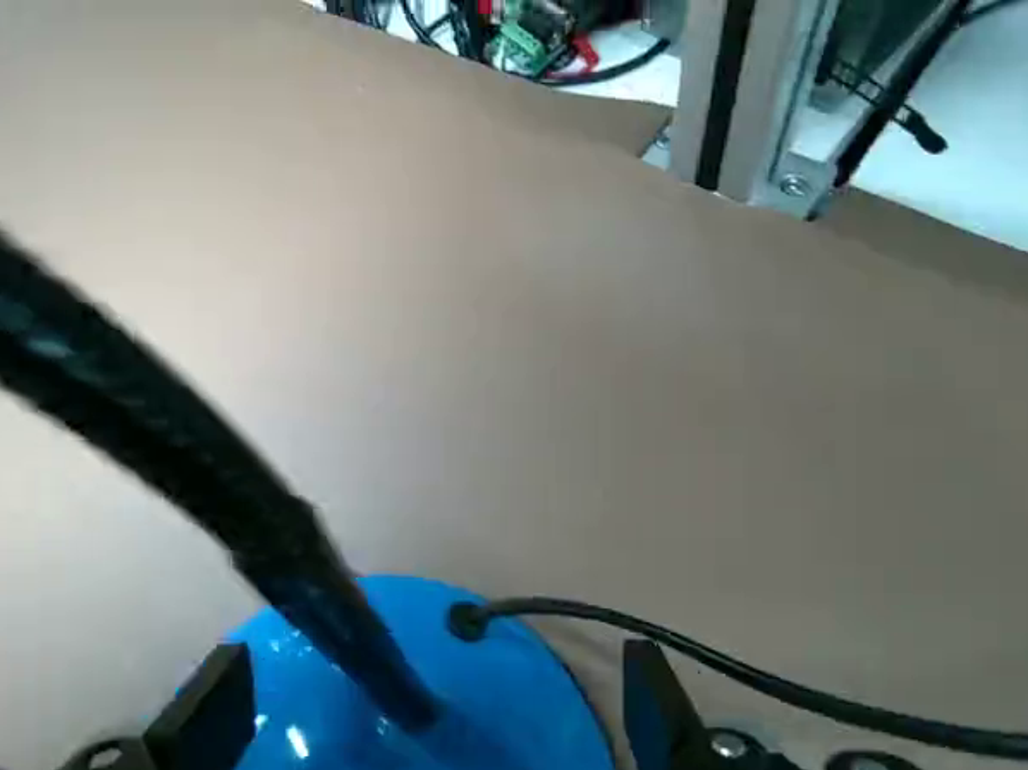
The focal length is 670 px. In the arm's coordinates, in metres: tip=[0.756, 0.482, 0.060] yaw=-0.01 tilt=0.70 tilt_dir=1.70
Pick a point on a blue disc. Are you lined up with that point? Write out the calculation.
Blue disc: at (513, 739)
Spot straight below the gripper: (458, 668)
Gap right in the image: about 0.014 m
Gap up in the image: about -0.018 m
Image right, in the arm's axes = (cos(yaw), sin(yaw)) = (cos(-0.01), sin(-0.01)) = (1.000, -0.010)
Image up, in the arm's axes = (-sin(yaw), cos(yaw)) = (0.010, 1.000)
Move = gap right * image right + gap up * image up = 0.014 * (1.000, -0.010) + (-0.018) * (0.010, 1.000) = (0.014, -0.018) m
New position = tip + move = (0.756, 0.482) + (0.014, -0.018) = (0.770, 0.464) m
Length of the move = sqrt(0.014^2 + (-0.018)^2) = 0.023 m
Lined up (within 0.02 m)? 0.023 >= 0.02, so no
